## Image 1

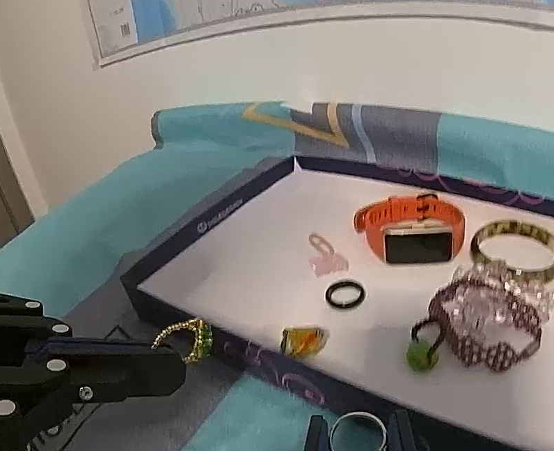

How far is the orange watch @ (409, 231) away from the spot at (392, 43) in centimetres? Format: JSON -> {"estimate_cm": 22.4}
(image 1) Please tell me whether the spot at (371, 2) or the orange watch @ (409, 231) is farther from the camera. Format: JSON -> {"estimate": "spot at (371, 2)"}
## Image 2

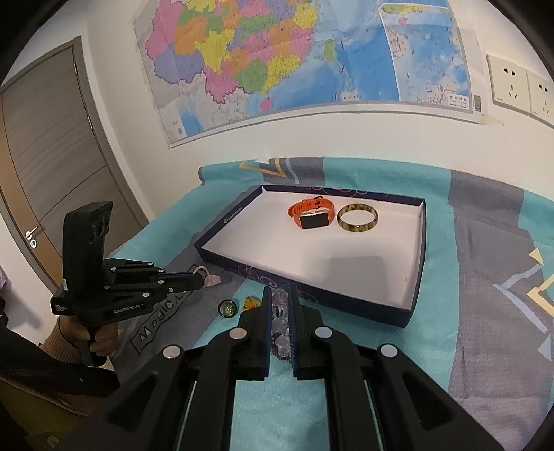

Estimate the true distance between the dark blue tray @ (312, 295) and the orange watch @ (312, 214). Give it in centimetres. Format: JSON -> {"estimate_cm": 13.1}
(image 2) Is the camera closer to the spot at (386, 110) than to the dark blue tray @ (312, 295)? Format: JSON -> {"estimate": false}
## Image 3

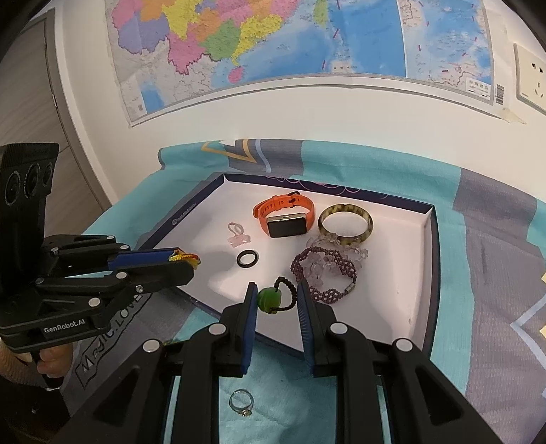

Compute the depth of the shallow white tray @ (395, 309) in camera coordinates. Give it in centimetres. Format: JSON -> {"estimate_cm": 15.0}
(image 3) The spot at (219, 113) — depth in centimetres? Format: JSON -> {"estimate_cm": 39.7}
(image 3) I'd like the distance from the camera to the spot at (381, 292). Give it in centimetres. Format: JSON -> {"estimate_cm": 16.5}
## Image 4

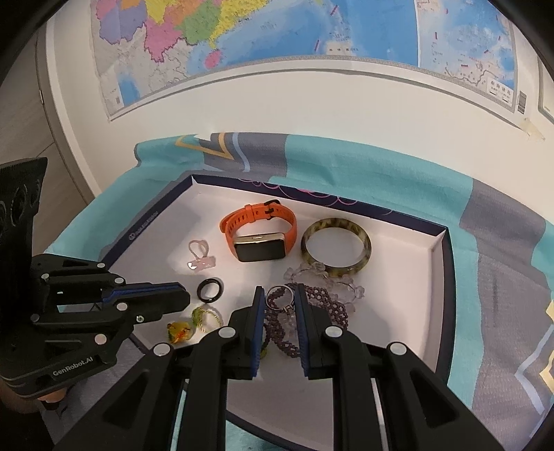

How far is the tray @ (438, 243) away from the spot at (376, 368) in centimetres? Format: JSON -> {"estimate_cm": 14.7}
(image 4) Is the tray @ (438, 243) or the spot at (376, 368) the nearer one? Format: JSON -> {"estimate": "spot at (376, 368)"}
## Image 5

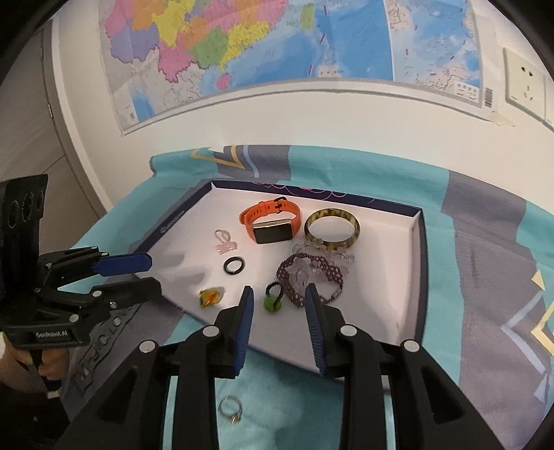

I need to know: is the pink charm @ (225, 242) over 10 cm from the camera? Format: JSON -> {"estimate": true}
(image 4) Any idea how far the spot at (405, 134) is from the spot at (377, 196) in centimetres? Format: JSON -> {"estimate_cm": 9.1}
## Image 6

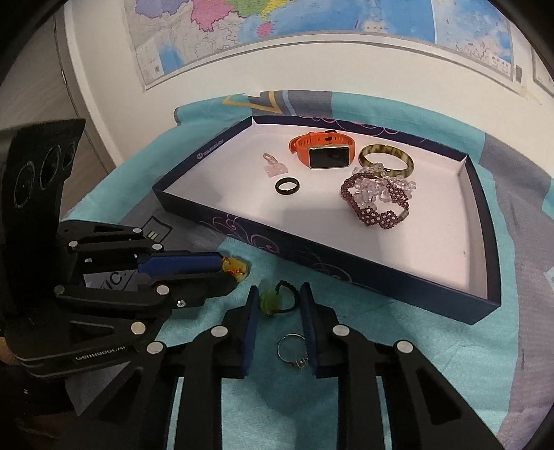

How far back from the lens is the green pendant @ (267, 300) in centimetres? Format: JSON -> {"estimate_cm": 12.0}
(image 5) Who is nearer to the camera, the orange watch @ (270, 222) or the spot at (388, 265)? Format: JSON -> {"estimate": "spot at (388, 265)"}
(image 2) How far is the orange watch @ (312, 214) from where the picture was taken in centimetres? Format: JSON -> {"estimate_cm": 29.8}
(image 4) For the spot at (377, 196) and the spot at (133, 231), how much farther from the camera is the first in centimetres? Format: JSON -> {"estimate_cm": 4.9}
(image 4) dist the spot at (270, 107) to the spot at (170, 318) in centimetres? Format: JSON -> {"estimate_cm": 28.2}
